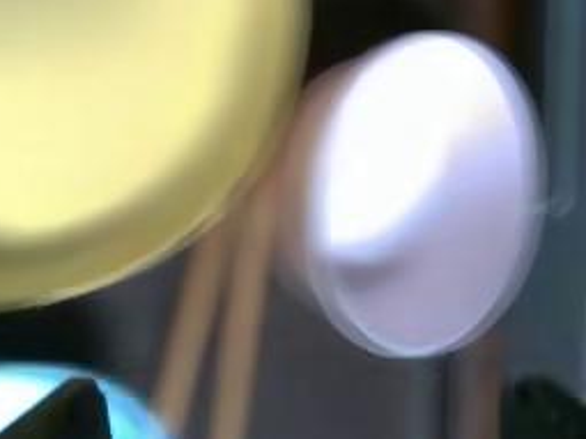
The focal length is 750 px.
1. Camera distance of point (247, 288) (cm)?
Roughly 29.0 cm.
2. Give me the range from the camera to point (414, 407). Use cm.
Roughly 36.1 cm.
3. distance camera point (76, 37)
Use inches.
Roughly 9.2 in.
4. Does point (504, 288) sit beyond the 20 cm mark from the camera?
Yes.
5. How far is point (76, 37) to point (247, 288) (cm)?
Roughly 11.3 cm.
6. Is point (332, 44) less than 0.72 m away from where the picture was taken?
Yes.
